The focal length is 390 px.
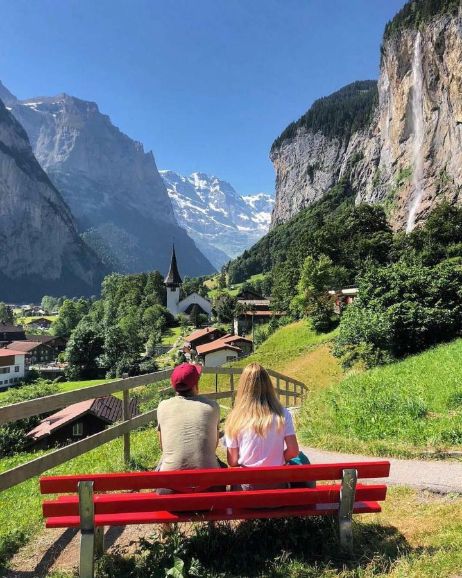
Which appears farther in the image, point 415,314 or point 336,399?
point 415,314

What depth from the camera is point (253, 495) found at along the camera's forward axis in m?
3.11

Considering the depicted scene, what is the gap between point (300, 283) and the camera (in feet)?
137

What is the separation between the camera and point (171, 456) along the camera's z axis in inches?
138

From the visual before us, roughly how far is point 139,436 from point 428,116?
9047 cm

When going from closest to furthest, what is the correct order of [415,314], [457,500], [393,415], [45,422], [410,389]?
[457,500] < [393,415] < [410,389] < [415,314] < [45,422]

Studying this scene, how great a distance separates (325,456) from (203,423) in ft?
13.1

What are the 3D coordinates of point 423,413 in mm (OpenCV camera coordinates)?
(3763, 2431, 7652)

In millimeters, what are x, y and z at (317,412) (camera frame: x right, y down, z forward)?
(2162, 3071, 9719)

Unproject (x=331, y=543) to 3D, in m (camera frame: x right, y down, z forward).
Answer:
(0.86, 2.17, 3.34)

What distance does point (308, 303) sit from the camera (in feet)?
127

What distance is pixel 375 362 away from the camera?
58.0 feet

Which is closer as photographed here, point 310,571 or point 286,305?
point 310,571

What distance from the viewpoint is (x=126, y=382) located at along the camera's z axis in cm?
550

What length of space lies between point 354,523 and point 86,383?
5502cm

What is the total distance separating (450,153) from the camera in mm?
71688

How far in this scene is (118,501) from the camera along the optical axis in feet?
9.77

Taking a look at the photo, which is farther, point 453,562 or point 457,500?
point 457,500

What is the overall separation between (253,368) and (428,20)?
10013 cm

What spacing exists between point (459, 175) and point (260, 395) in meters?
78.6

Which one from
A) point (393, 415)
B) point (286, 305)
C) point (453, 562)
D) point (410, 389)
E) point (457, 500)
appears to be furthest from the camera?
point (286, 305)

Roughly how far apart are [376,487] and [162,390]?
170 inches

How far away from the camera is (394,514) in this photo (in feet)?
13.5
